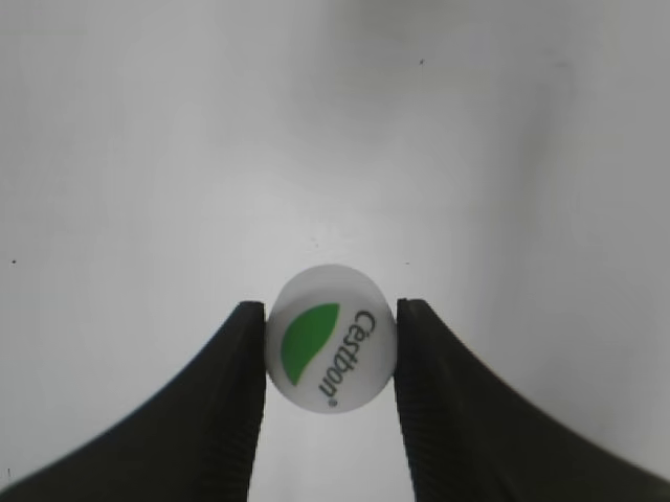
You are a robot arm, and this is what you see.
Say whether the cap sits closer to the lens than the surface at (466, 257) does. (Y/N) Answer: Y
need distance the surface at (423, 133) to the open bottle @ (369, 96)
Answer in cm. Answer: open bottle not visible
